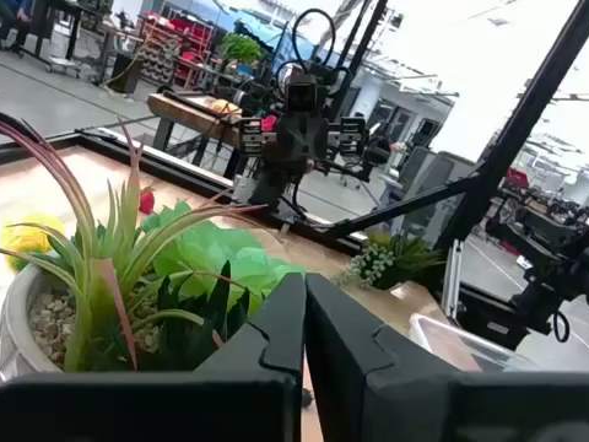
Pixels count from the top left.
the spot at (414, 48) camera distance ... 389.2cm
the spot at (28, 359) camera distance ... 13.0cm
the spot at (574, 258) camera distance ... 79.5cm
